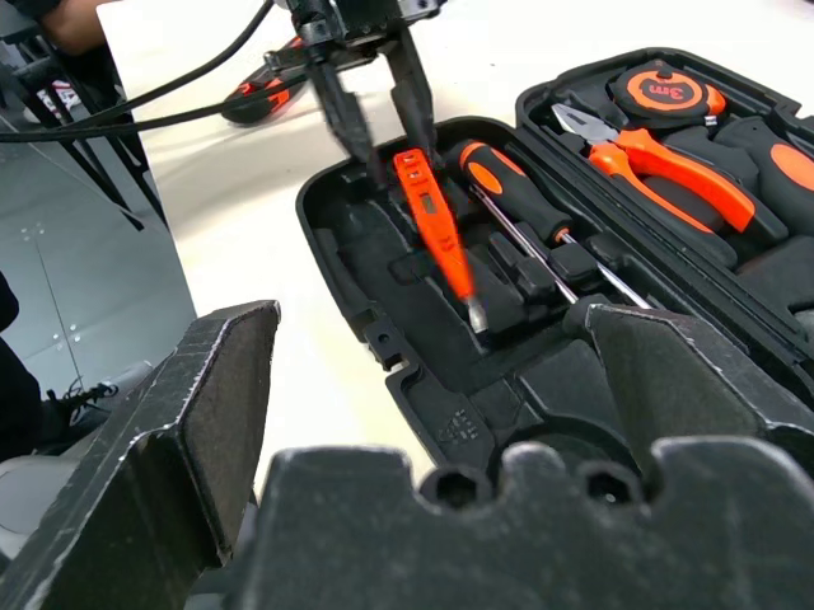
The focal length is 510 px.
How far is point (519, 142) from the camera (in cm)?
29.4
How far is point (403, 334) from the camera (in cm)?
24.3
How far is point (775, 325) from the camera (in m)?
0.208
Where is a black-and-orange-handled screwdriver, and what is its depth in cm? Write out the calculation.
Location: (434, 216)
Edge pixels: (427, 247), (458, 236)
Size in the image = √((458 - 427)² + (247 - 236)²) = 33 px
Actual size ≈ 1.6 cm
Depth = focal length × actual size / size in the image = 510 × 1.6 / 33 = 24.7 cm
